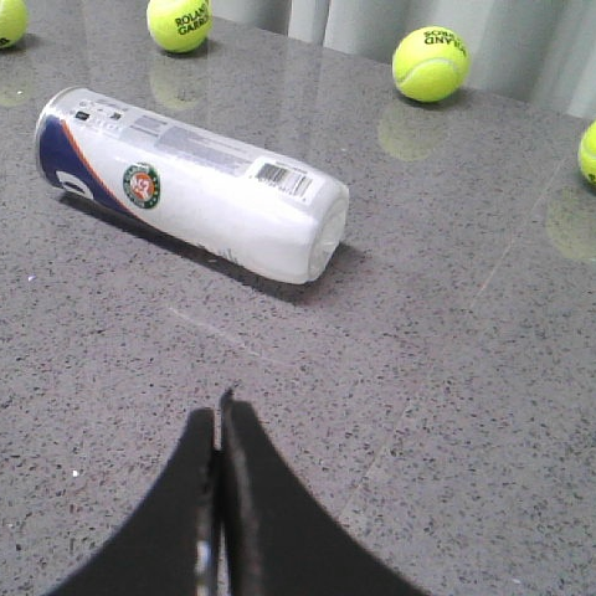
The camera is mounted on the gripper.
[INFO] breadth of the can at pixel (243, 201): 7cm
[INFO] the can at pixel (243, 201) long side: 22cm
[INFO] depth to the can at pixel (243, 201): 35cm
